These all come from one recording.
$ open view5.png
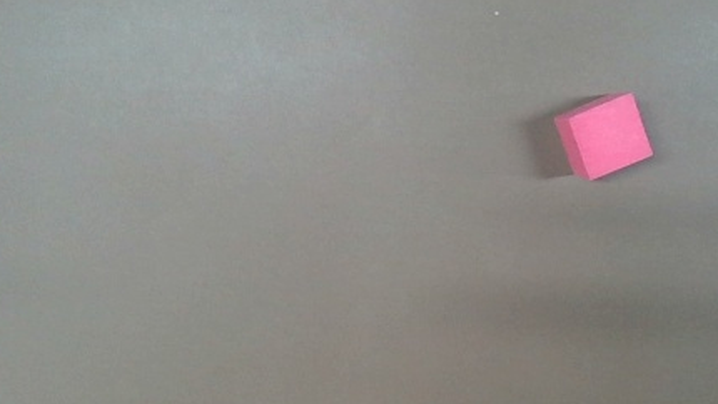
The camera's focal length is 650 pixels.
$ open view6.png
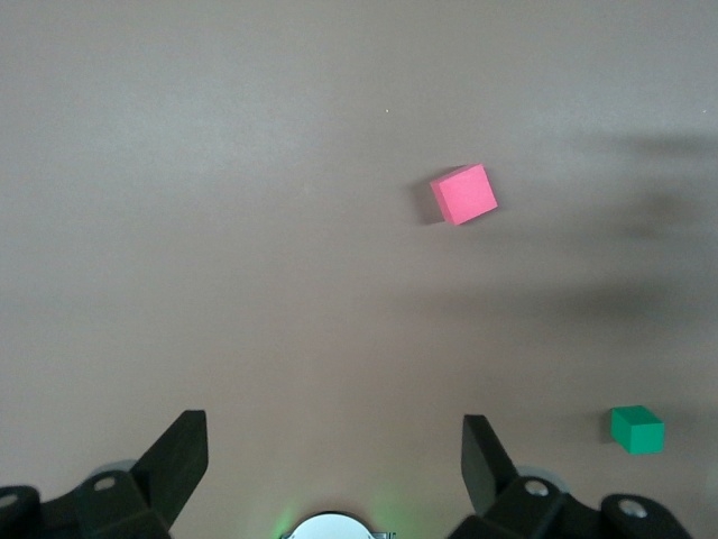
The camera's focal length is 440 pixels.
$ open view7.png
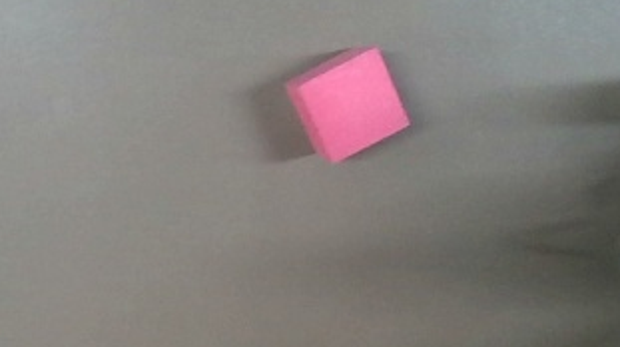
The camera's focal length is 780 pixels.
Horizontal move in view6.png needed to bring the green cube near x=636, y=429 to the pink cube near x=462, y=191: left.
